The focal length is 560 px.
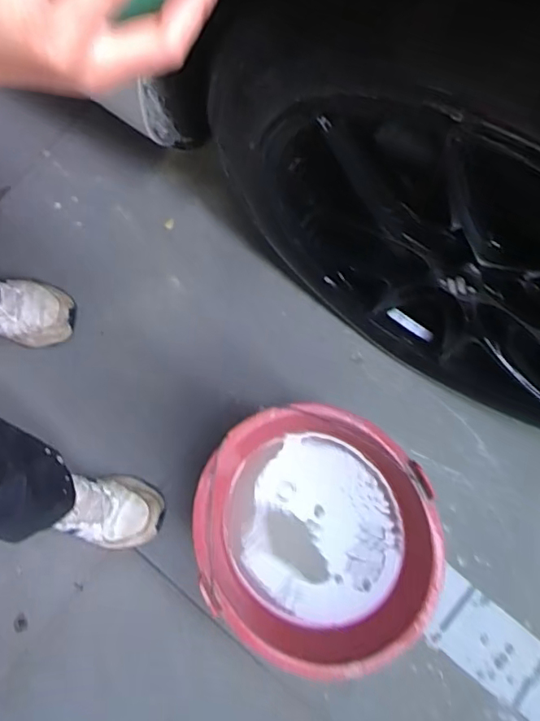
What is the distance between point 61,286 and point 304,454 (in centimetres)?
50.4

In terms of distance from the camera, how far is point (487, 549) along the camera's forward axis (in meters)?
0.87

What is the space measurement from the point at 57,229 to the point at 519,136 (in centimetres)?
82.9

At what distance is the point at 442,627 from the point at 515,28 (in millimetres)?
832

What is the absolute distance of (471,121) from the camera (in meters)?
0.40

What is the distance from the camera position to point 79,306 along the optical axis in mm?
967

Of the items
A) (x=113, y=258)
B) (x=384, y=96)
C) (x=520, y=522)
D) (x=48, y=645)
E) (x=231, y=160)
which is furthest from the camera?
(x=113, y=258)

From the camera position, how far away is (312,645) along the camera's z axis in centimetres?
68.9

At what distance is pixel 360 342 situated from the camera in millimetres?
952

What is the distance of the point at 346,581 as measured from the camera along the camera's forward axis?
77.4 centimetres

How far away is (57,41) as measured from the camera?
28.7 centimetres

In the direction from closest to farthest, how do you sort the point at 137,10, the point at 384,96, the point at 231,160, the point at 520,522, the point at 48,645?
1. the point at 137,10
2. the point at 384,96
3. the point at 231,160
4. the point at 48,645
5. the point at 520,522

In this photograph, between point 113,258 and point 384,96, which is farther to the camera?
point 113,258

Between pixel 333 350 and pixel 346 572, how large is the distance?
1.150 feet

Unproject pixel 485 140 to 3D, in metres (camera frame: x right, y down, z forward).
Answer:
(0.154, -0.157, 0.404)

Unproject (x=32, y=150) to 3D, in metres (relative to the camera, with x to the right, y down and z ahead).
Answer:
(-0.432, -0.383, 1.030)

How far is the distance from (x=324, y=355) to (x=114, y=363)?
1.158ft

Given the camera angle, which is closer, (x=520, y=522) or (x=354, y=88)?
(x=354, y=88)

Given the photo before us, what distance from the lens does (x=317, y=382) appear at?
924mm

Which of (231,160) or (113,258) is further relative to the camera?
(113,258)

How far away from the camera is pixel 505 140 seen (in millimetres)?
393

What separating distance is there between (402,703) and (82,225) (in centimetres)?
98.2

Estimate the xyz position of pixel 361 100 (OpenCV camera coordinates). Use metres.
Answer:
(0.074, -0.209, 0.454)
